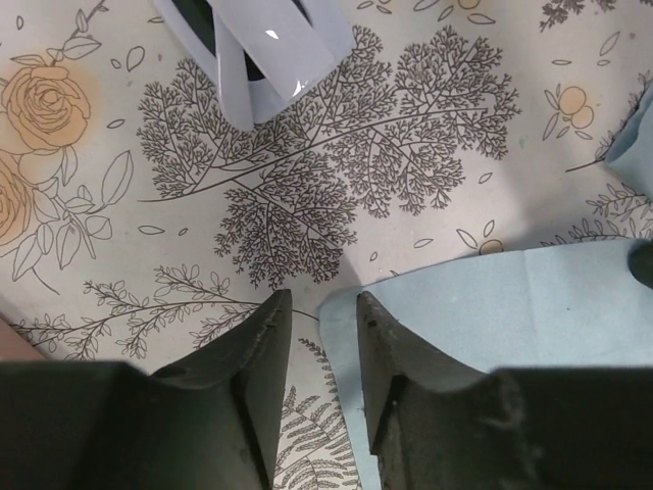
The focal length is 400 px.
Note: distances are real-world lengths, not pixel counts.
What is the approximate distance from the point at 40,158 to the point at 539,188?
0.587 ft

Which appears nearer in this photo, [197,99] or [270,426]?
[270,426]

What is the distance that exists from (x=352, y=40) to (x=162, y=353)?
13.2 cm

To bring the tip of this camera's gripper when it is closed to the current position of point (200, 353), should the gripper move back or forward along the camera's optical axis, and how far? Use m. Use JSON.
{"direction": "back", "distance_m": 0.062}

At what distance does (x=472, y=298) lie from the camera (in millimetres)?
158

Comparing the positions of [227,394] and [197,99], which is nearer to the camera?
[227,394]

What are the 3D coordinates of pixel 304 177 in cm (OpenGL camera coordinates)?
(-0.8, 2.6, -14.2)

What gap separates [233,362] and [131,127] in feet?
0.313

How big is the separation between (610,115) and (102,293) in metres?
0.199

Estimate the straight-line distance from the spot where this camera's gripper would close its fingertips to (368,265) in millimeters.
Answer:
22

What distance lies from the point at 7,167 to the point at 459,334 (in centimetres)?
17.6

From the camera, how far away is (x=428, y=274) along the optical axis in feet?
0.507

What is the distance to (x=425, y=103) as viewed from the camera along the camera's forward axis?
0.139m

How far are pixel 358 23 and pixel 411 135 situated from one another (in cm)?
4.1

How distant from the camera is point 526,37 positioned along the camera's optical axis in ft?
0.448

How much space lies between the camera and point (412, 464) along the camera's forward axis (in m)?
0.063

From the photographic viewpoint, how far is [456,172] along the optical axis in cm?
14.6

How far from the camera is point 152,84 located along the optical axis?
0.131m

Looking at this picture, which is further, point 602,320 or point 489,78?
point 602,320

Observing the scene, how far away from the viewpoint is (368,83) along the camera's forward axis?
0.136 meters

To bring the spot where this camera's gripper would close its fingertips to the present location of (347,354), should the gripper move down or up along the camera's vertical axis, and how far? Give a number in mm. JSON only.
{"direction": "down", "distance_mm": 23}

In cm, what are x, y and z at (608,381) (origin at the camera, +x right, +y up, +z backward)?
(2.4, -1.1, -3.3)

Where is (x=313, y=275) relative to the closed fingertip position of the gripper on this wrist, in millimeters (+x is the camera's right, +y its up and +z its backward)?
(-3, 9, -2)

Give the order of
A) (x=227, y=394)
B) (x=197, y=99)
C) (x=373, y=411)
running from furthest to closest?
(x=197, y=99) > (x=373, y=411) > (x=227, y=394)

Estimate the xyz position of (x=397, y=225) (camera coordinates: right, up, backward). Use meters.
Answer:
(0.026, 0.009, -0.149)

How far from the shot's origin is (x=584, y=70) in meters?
0.141

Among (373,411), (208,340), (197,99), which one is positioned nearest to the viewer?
(373,411)
